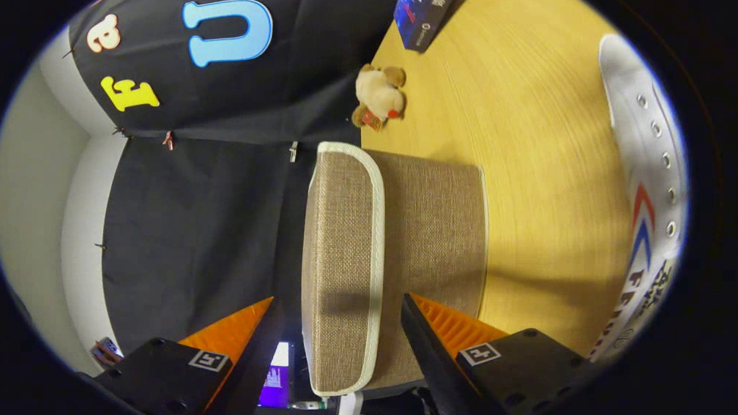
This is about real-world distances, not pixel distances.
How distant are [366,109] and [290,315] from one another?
0.935 metres

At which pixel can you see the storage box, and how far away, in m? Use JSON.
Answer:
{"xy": [432, 238], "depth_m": 0.206}

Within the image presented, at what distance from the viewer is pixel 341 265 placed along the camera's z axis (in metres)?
0.171

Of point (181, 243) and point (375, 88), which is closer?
point (375, 88)

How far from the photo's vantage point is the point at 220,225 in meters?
0.927

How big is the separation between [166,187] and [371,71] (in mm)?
1161

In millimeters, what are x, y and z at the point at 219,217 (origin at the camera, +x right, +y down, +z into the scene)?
(-673, 53, 935)

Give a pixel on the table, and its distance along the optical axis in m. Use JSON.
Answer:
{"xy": [527, 113], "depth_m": 0.172}

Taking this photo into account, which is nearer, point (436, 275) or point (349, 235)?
point (349, 235)

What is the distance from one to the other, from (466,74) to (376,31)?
0.492 m

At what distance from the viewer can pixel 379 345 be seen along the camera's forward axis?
0.581ft

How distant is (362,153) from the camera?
0.606ft

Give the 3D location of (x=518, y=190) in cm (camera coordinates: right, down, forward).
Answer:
(14.2, -1.7, 19.5)

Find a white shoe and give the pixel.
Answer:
(647, 179)

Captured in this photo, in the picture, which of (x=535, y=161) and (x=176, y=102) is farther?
(x=176, y=102)

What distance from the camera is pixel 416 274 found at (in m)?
0.197

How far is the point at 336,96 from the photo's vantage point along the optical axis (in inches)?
33.57

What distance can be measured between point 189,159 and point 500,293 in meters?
1.363

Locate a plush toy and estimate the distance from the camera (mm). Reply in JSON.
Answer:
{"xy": [379, 98], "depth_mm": 424}

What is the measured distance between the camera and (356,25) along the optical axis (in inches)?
19.51

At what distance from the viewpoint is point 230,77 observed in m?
0.673

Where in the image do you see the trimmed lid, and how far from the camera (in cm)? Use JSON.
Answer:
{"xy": [340, 267], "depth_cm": 17.1}
